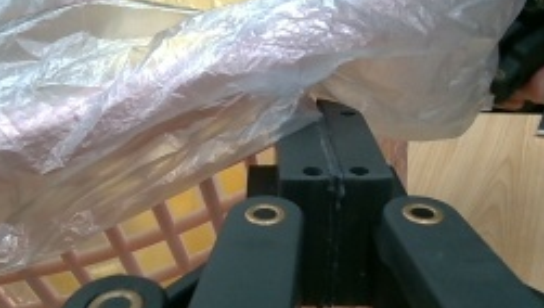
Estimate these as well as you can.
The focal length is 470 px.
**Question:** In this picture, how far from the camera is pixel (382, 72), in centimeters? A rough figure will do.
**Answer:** 15

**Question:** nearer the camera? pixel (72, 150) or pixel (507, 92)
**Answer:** pixel (72, 150)

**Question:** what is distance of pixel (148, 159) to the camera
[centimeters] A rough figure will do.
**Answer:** 12

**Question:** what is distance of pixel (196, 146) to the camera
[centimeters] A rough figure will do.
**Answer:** 12

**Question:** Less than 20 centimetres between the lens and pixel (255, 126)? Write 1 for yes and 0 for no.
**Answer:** 1

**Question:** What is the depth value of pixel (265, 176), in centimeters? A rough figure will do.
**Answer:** 11

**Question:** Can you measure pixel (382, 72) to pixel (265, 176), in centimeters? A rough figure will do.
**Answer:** 7

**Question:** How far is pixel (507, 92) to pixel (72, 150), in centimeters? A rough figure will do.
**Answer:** 23

